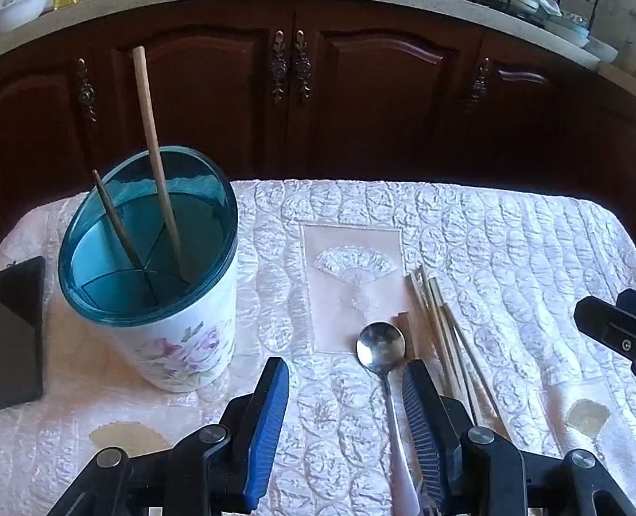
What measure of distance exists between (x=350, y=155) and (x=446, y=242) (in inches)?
18.88

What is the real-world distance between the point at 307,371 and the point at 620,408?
0.316 m

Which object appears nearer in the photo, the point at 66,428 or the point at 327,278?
the point at 66,428

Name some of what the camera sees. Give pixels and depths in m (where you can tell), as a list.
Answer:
- black phone [14, 332]
- metal spoon [387, 370]: 0.268 m

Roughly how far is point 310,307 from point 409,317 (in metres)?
0.089

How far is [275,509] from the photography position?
0.185m

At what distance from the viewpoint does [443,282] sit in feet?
1.112

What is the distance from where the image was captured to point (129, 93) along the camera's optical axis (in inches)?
22.62

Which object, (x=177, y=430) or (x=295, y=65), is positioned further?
(x=295, y=65)

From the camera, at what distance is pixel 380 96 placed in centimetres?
68.2

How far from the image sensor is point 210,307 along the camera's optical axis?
0.620 ft

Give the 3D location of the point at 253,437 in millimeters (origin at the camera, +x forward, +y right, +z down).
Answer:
(78, -17, 44)

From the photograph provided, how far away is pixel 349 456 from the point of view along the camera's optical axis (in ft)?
0.711

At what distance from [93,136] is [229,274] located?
0.657 m

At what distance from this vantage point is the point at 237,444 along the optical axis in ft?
0.250

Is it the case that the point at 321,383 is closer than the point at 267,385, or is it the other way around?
the point at 267,385

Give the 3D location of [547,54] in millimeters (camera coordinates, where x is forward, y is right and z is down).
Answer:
(615, 537, -511)

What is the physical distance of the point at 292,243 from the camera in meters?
0.338
